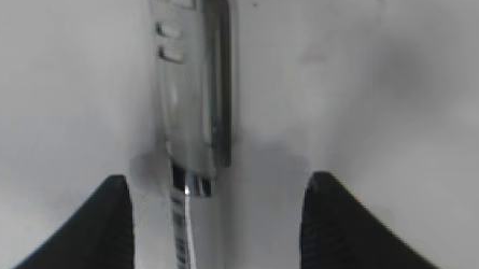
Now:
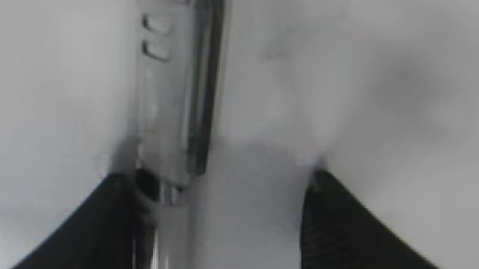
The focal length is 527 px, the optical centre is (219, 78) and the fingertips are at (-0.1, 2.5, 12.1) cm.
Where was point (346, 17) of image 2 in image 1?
[379, 22]
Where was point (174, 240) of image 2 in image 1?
[207, 230]
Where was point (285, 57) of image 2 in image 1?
[320, 59]
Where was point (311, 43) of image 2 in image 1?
[345, 46]
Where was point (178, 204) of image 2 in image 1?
[206, 195]
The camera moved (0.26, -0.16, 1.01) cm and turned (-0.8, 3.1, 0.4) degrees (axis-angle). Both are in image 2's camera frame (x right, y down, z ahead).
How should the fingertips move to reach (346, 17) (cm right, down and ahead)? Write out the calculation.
Same point in image 1: (379, 22)
Lens distortion: small
Without the rotation = (379, 22) rotated by (0.8, -3.1, -0.4) degrees = (348, 14)
Disparity in y = 14 − 17 = -3 px, too small to triangulate
Estimated depth ≈ 10.2 cm
Right of the camera = (x − centre x) × depth / focal length = (346 − 219) × 10.2 / 527 = 2.5 cm
Down from the camera = (y − centre y) × depth / focal length = (17 − 78) × 10.2 / 527 = -1.2 cm
From the fingertips = (right, down, depth) − fingertips = (2.5, -1.2, 10.2) − (-0.1, 2.5, 12.1) = (2.6, -3.7, -1.9) cm
Between the fingers? no
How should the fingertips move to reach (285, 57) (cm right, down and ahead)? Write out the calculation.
Same point in image 1: (320, 59)
Lens distortion: small
Without the rotation = (320, 59) rotated by (0.8, -3.1, -0.4) degrees = (291, 51)
Disparity in x = 291 − 285 = 6 px, too small to triangulate
Estimated depth ≈ 10.5 cm
Right of the camera = (x − centre x) × depth / focal length = (285 − 219) × 10.5 / 527 = 1.3 cm
Down from the camera = (y − centre y) × depth / focal length = (57 − 78) × 10.5 / 527 = -0.4 cm
From the fingertips = (right, down, depth) − fingertips = (1.3, -0.4, 10.5) − (-0.1, 2.5, 12.1) = (1.4, -2.9, -1.6) cm
Between the fingers? no
